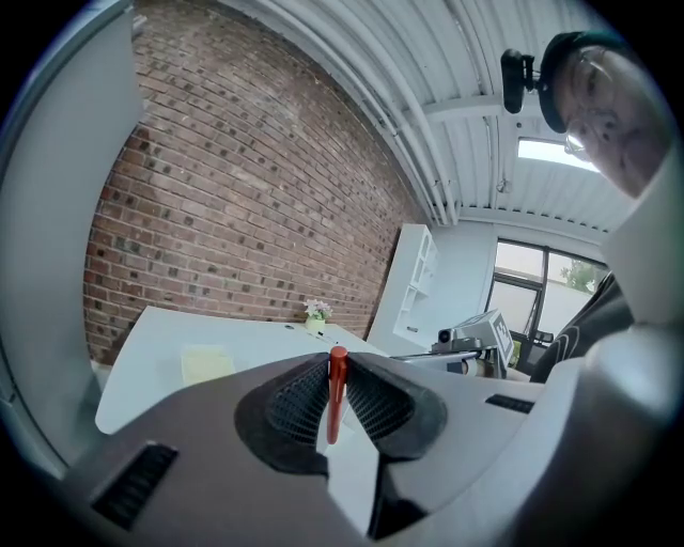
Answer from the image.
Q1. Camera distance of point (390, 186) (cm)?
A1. It's 151.8 cm away.

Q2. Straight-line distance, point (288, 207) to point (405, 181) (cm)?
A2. Approximately 159.5 cm.

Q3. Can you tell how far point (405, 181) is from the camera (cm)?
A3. Somewhere near 173.3 cm.

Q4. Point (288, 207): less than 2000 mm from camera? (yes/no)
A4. Yes.

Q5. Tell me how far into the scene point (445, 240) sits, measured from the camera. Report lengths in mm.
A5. Depth: 2413 mm.

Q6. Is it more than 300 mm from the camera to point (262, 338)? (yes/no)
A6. Yes.

